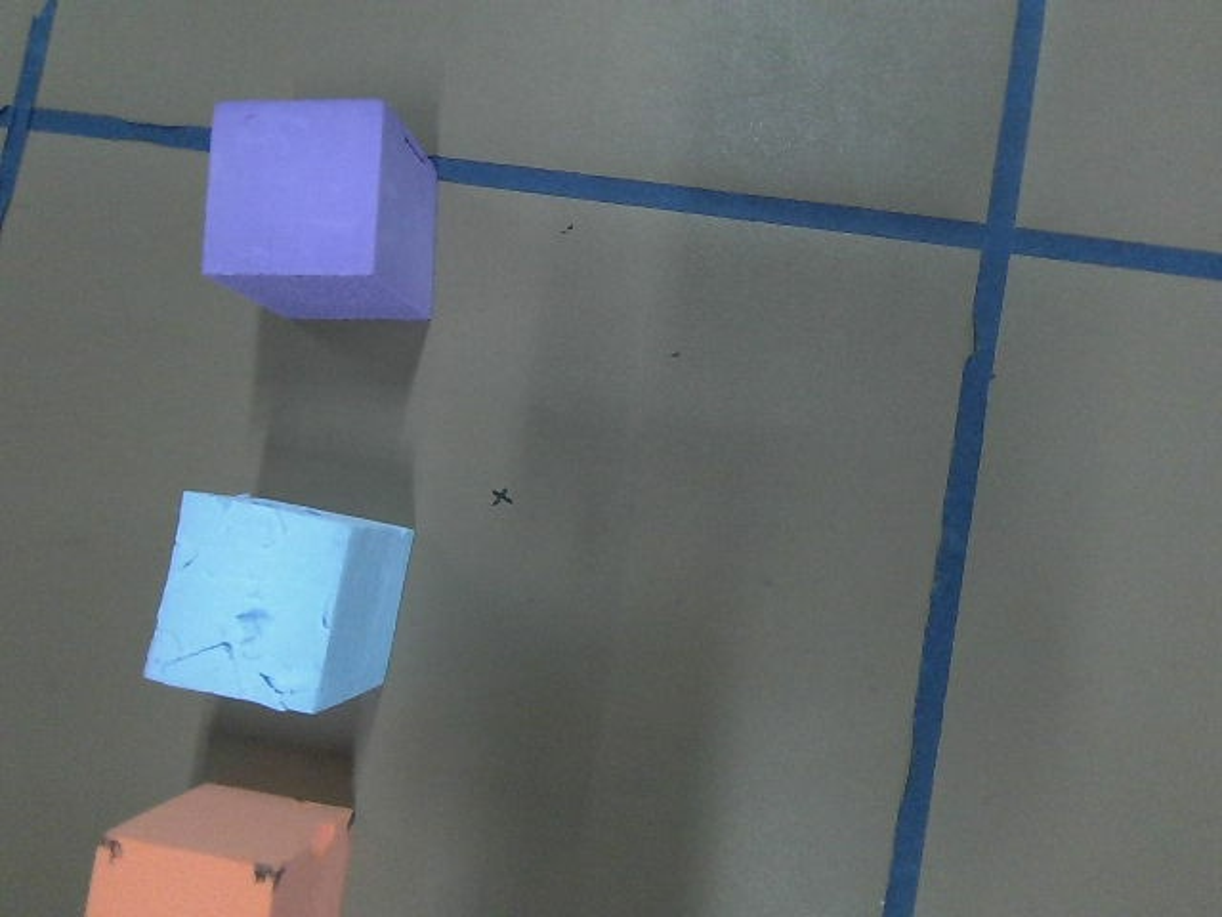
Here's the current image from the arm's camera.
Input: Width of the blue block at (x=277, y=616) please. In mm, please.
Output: 79
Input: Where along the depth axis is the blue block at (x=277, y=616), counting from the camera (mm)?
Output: 281
